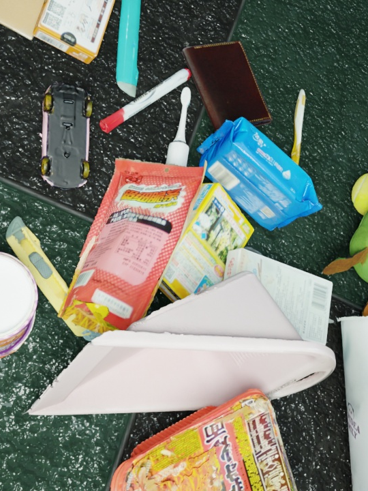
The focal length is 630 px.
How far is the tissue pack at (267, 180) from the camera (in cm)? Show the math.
Edges: (215, 130), (307, 215)
Real size across the line of sight ≈ 15.5 cm
Size in pixels = √((307 - 215)² + (215 - 130)²) = 125 px
Depth = focal length × real size / size in pixels = 630 × 15.5 / 125 = 78.1 cm
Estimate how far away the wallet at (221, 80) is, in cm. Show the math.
Edges: (221, 43), (254, 125)
Real size across the line of sight ≈ 11.8 cm
Size in pixels = √((254 - 221)² + (125 - 43)²) = 88 px
Depth = focal length × real size / size in pixels = 630 × 11.8 / 88 = 84.5 cm
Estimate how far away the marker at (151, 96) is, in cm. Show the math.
Edges: (101, 128), (190, 70)
Real size across the line of sight ≈ 13.2 cm
Size in pixels = √((190 - 101)² + (128 - 70)²) = 106 px
Depth = focal length × real size / size in pixels = 630 × 13.2 / 106 = 78.5 cm
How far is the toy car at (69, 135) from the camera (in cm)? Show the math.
Edges: (68, 84), (63, 188)
Real size across the line of sight ≈ 11.9 cm
Size in pixels = √((68 - 63)² + (188 - 84)²) = 104 px
Depth = focal length × real size / size in pixels = 630 × 11.9 / 104 = 72.1 cm
